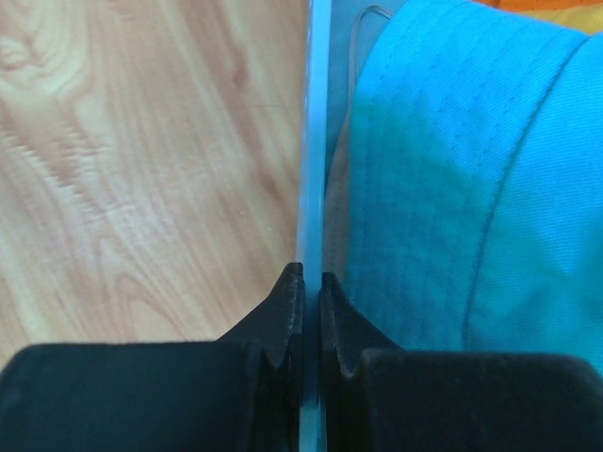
* **deeper of the spot at (x=95, y=313) and the spot at (x=348, y=351):** the spot at (x=95, y=313)
* **the spot at (x=185, y=150) distance to camera:** 19.9 cm
* **sensor-to-spot at (x=268, y=88) distance:** 20.2 cm
* **the spot at (x=217, y=72) range from camera:** 19.8 cm
